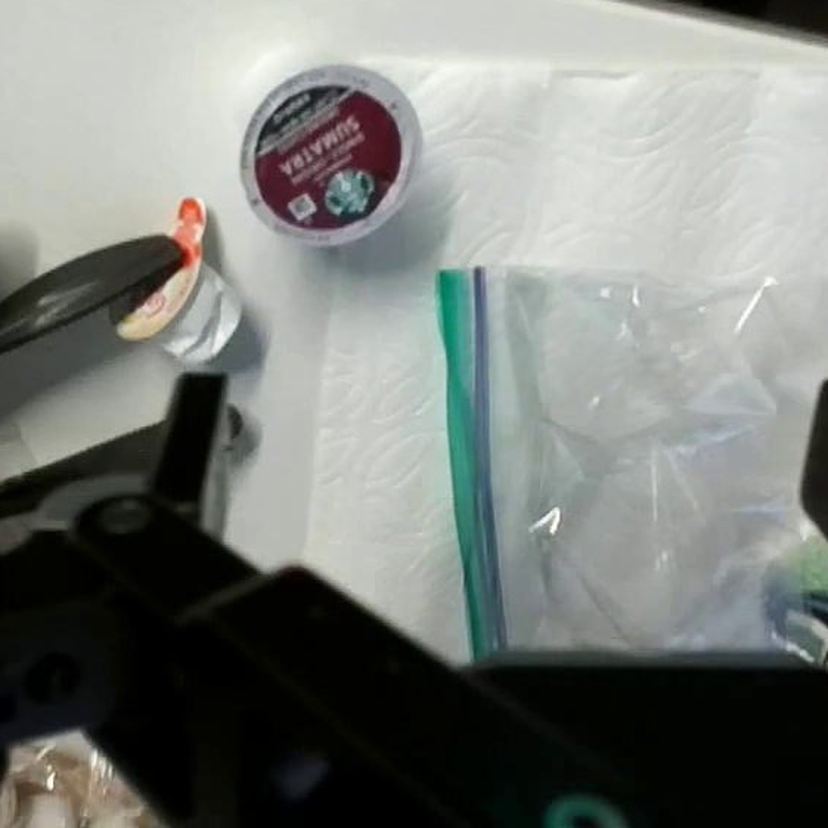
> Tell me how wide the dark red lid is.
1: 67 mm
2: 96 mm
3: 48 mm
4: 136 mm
3: 48 mm
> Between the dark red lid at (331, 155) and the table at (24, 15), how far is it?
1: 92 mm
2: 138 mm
1: 92 mm
